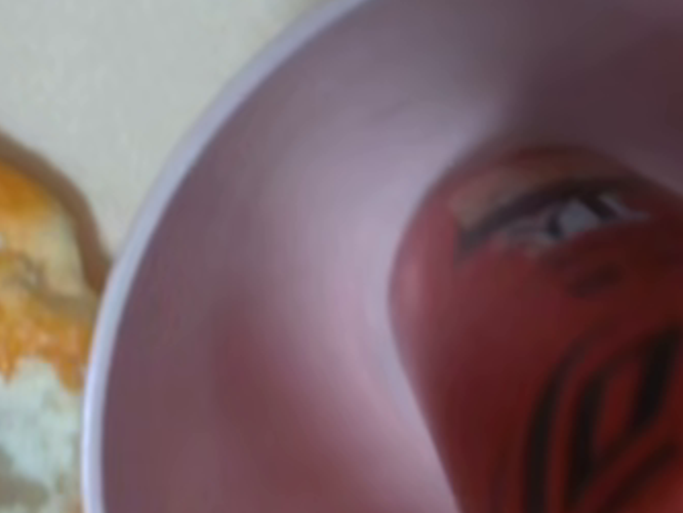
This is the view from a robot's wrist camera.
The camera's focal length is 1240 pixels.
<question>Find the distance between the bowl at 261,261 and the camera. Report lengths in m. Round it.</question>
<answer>It's roughly 0.21 m from the lens.</answer>
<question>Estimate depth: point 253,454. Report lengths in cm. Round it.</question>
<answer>The depth is 22 cm.</answer>
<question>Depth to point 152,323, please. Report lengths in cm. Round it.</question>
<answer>18 cm or so.</answer>
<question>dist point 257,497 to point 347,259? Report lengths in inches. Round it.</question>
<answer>2 in</answer>
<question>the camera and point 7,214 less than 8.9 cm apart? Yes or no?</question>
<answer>no</answer>
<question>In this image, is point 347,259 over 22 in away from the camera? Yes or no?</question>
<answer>no</answer>
